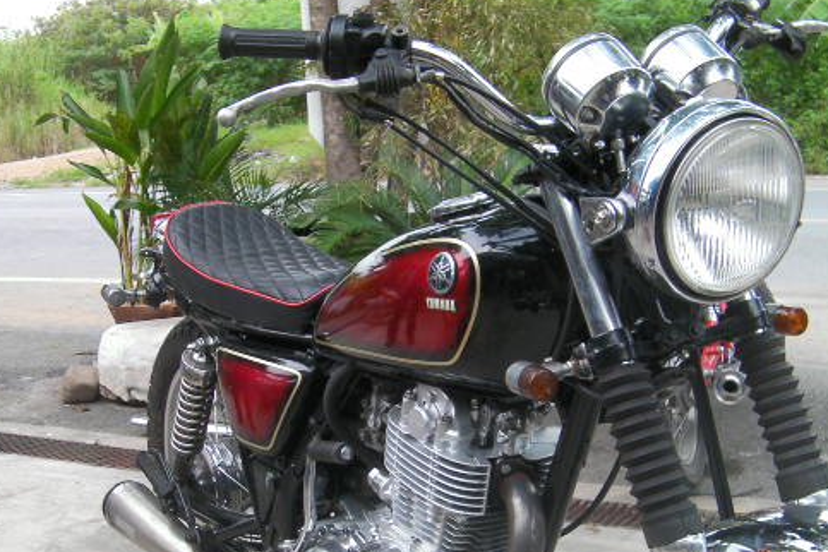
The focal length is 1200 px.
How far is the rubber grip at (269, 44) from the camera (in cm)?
134.0
